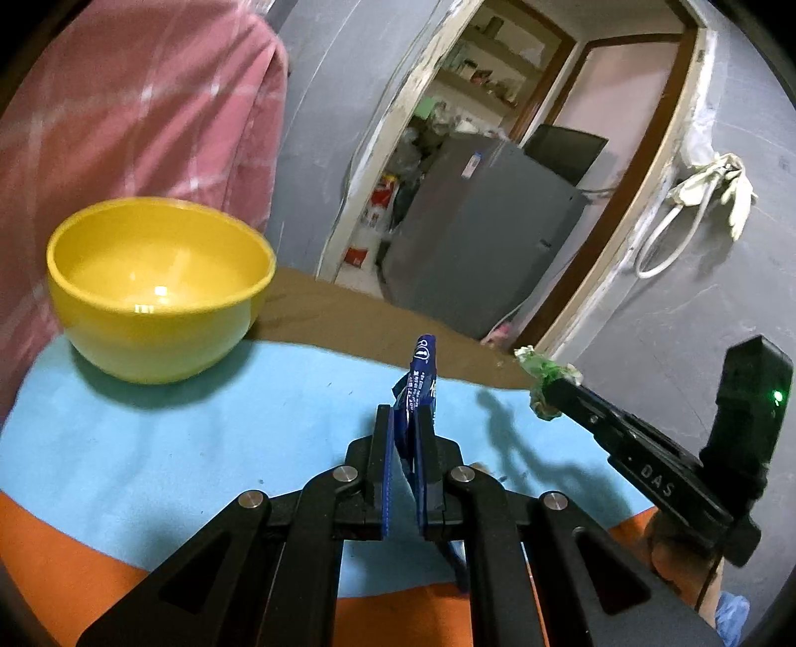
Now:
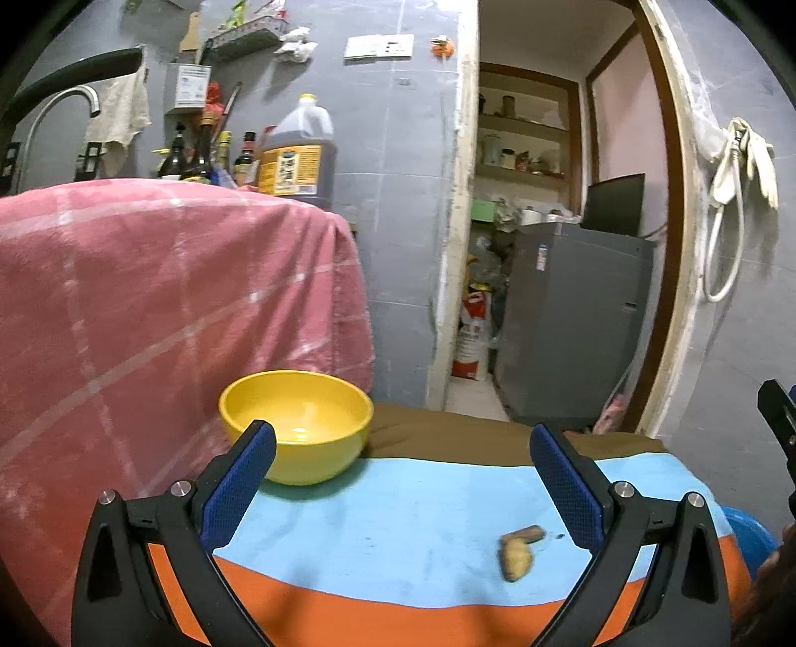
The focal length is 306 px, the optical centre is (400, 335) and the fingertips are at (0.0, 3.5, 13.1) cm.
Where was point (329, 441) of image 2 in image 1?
[201, 310]
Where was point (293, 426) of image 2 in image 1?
[153, 284]
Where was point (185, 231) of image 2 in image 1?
out of view
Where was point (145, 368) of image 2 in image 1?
out of view
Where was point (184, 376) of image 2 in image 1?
[14, 198]
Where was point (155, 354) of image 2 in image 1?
out of view
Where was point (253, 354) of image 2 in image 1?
[124, 176]
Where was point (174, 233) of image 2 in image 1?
out of view
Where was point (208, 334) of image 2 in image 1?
[63, 133]
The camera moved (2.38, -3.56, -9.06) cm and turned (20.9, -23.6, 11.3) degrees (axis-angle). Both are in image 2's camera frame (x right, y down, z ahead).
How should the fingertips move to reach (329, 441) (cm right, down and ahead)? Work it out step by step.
Match in image 1: (201, 310)
Lens distortion: too large to triangulate
Estimated depth ≈ 20.6 cm
Right of the camera ≈ -5.1 cm
Down from the camera ≈ 7.6 cm
Offset = (right, down, depth) − fingertips = (-5.1, 7.6, 20.6) − (0.0, 3.5, 13.1) = (-5.1, 4.1, 7.5) cm
Would the fingertips close on that exact spot? no
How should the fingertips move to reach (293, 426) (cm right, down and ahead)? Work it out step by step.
Match in image 1: (153, 284)
Lens distortion: too large to triangulate
Estimated depth ≈ 29.7 cm
Right of the camera ≈ -11.2 cm
Down from the camera ≈ 9.6 cm
Offset = (right, down, depth) − fingertips = (-11.2, 9.6, 29.7) − (0.0, 3.5, 13.1) = (-11.2, 6.1, 16.6) cm
Would the fingertips close on that exact spot? no
